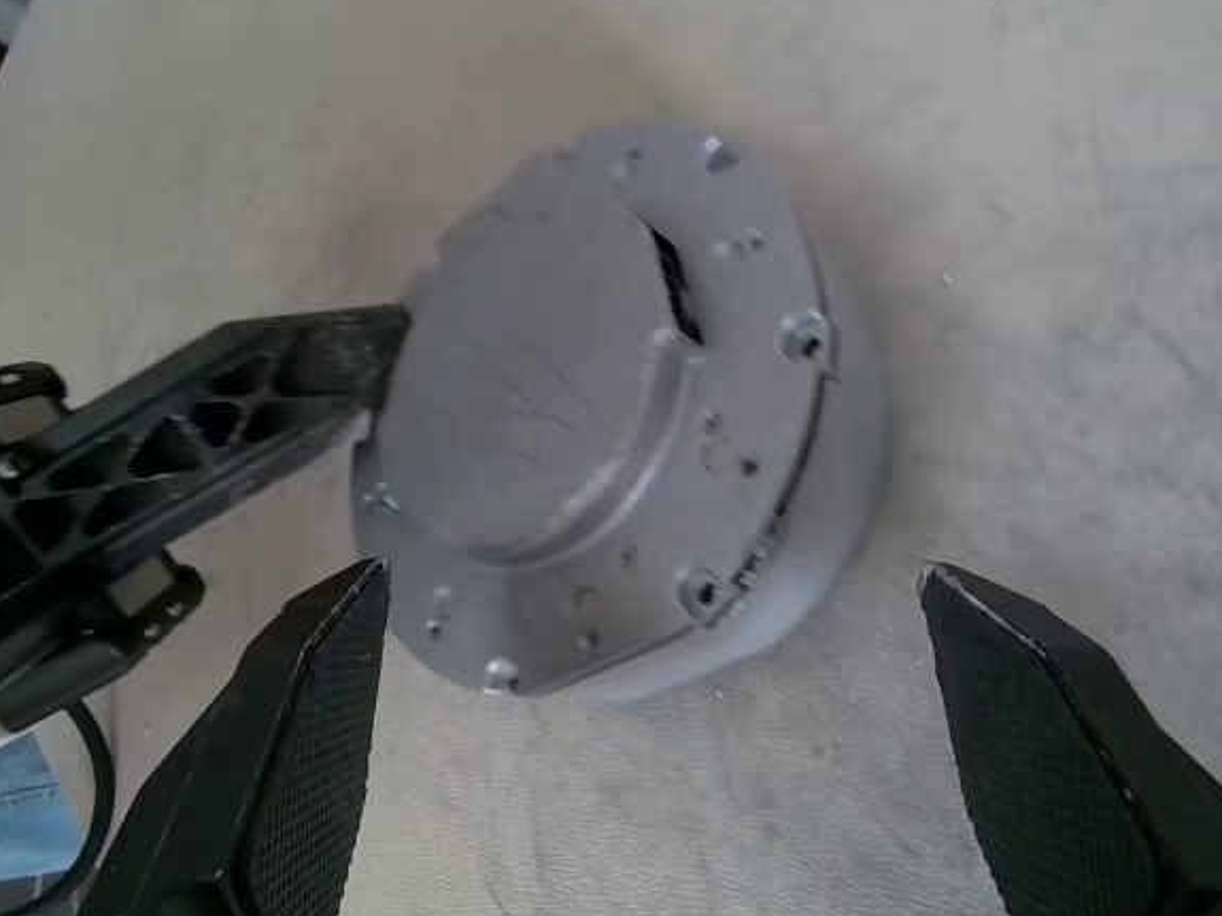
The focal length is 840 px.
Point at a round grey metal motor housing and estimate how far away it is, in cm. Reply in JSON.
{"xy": [619, 460], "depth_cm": 11.4}
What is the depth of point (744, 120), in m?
0.17
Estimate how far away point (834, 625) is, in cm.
12.7
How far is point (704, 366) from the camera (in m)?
0.12
